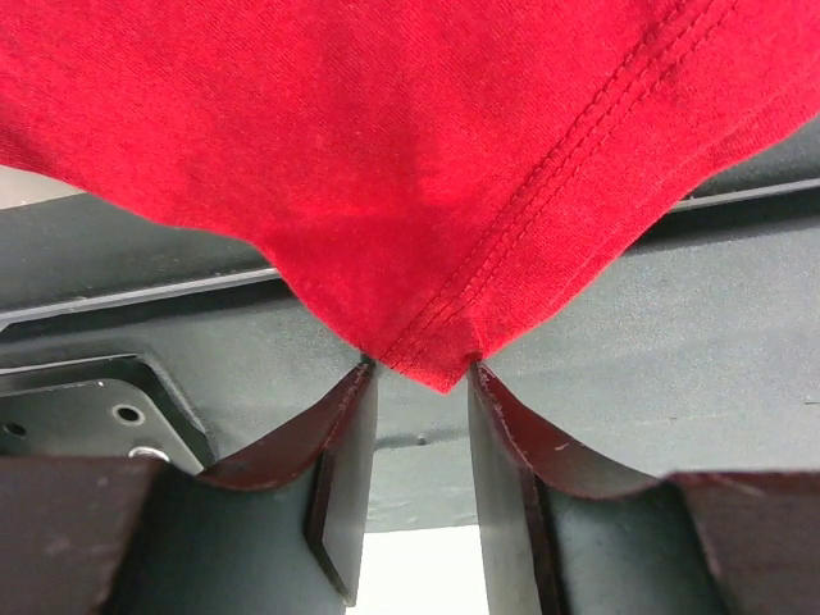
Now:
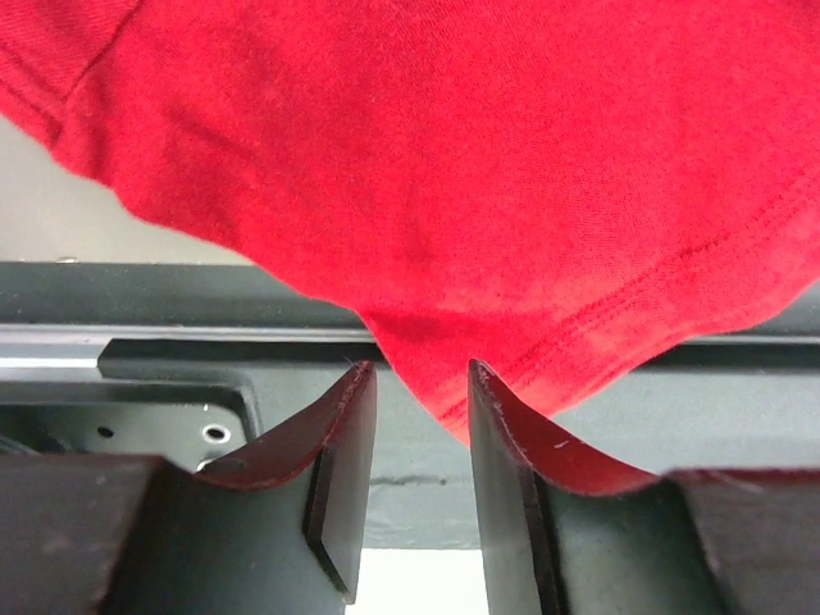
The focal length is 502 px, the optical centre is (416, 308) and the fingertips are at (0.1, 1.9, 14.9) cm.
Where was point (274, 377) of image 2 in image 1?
[177, 337]
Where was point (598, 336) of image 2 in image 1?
[564, 206]
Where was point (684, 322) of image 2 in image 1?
[683, 154]
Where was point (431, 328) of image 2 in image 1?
[339, 242]
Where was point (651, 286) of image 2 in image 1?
[614, 106]
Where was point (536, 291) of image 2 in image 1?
[451, 155]
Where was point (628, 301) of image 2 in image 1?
[588, 141]
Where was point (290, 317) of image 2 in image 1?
[182, 263]
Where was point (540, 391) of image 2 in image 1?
[498, 300]
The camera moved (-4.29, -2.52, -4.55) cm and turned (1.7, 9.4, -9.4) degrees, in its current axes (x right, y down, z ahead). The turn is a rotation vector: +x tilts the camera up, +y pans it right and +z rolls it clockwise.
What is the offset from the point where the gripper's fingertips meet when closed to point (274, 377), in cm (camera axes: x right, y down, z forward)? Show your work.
In image 1: (177, 337)
Lens distortion: small
Without the rotation = (177, 337) rotated by (-1.7, -9.4, 9.4) degrees = (63, 305)
Disparity in x = 63 - 274 = -211 px
Pixels from centre = 63 - 416 = -353 px
Depth = (focal length * move right - pixels from centre * move ahead) / disparity = (502 * (-4.29) - (-353) * (-4.55)) / (-211) = (-2153.58 - 1606.15) / (-211) = -3759.73 / (-211) = 17.8 cm
Right of the camera = (x - centre x) * depth / focal length = (274 - 416) * 17.8 / 502 = -5.0 cm
Down from the camera = (y - centre y) * depth / focal length = (377 - 308) * 17.8 / 502 = 2.4 cm
From the fingertips = (right, down, depth) - fingertips = (-5.0, 2.4, 17.8) - (0.1, 1.9, 14.9) = (-5.1, 0.5, 2.9) cm
Would the fingertips close on that exact spot? no
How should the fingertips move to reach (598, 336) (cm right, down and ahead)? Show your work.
In image 1: (564, 206)
Lens distortion: small
Without the rotation = (564, 206) rotated by (-1.7, -9.4, 9.4) degrees = (490, 243)
Disparity in x = 490 - 598 = -108 px
Pixels from centre = 490 - 416 = 74 px
Depth = (focal length * move right - pixels from centre * move ahead) / disparity = (502 * (-4.29) - 74 * (-4.55)) / (-108) = (-2153.58 - (-336.7)) / (-108) = -1816.88 / (-108) = 16.8 cm
Right of the camera = (x - centre x) * depth / focal length = (598 - 416) * 16.8 / 502 = 6.1 cm
Down from the camera = (y - centre y) * depth / focal length = (336 - 308) * 16.8 / 502 = 0.9 cm
From the fingertips = (right, down, depth) - fingertips = (6.1, 0.9, 16.8) - (0.1, 1.9, 14.9) = (6.0, -1.0, 1.9) cm
Would the fingertips close on that exact spot? no
